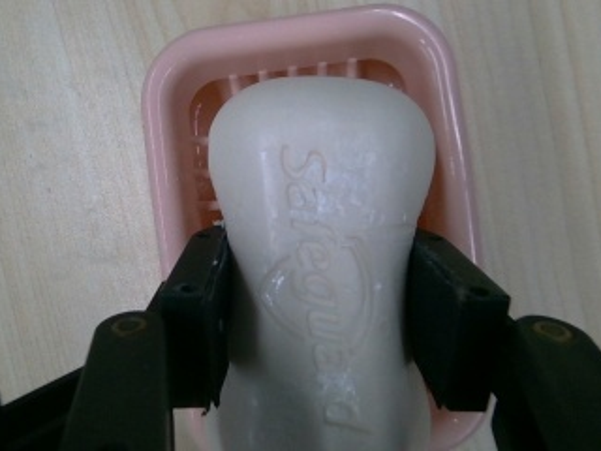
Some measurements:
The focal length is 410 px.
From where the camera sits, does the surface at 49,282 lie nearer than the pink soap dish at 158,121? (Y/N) N
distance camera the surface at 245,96 76 mm
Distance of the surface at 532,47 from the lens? 146 mm
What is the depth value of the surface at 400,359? 74 mm
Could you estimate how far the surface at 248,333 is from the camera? 72 mm
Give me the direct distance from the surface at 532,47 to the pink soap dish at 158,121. 129 mm
